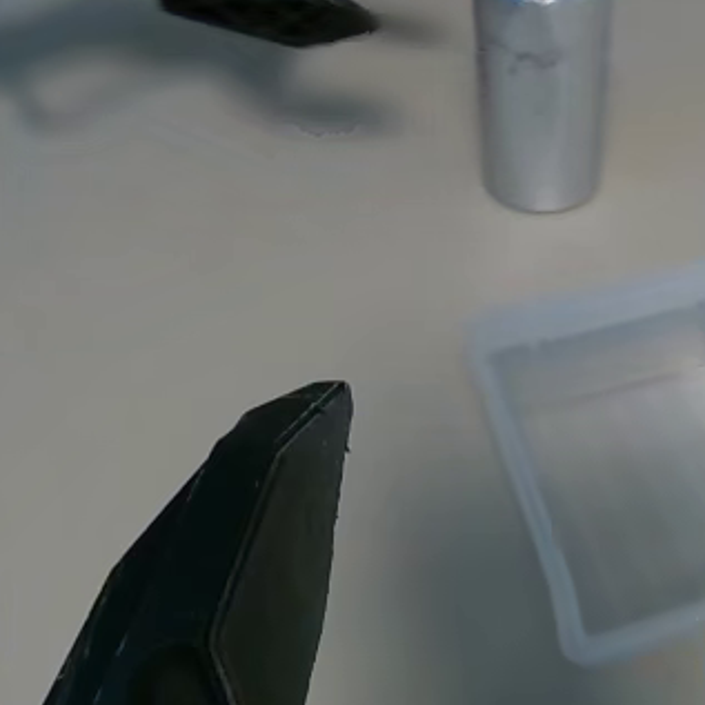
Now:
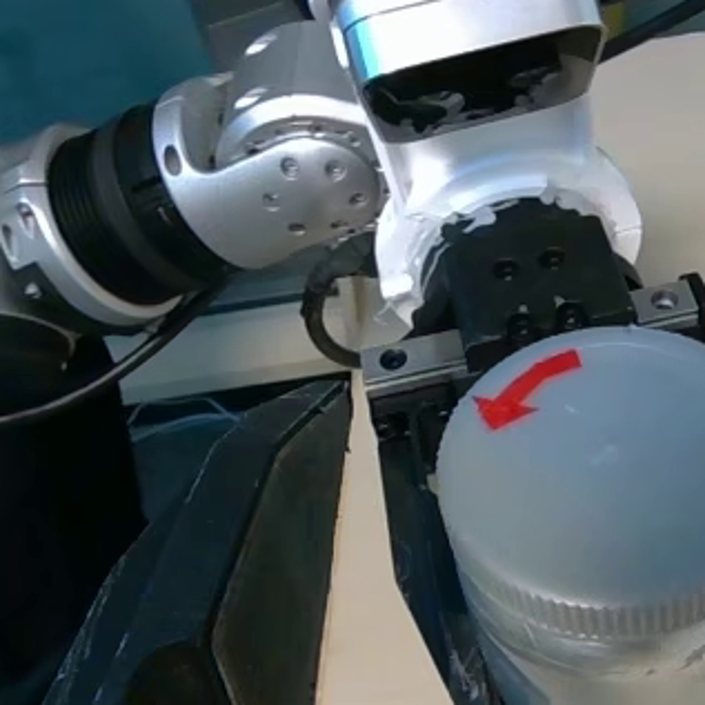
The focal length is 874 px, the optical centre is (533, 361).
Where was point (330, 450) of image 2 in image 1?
on the gripper
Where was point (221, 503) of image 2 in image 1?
on the gripper
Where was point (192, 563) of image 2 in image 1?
on the gripper
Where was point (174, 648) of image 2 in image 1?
on the gripper
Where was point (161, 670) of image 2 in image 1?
on the gripper
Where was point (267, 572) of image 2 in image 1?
on the gripper
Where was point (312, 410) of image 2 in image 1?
on the gripper
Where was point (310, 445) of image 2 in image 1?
on the gripper
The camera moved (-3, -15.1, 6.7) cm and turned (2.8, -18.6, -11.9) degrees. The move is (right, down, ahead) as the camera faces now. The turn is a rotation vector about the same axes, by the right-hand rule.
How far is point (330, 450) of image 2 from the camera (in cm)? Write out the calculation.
Match in image 1: it moves with the camera, so can't triangulate
Estimated depth ~ 11.1 cm
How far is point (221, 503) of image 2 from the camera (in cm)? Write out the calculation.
Match in image 1: it moves with the camera, so can't triangulate
Estimated depth ~ 8.9 cm
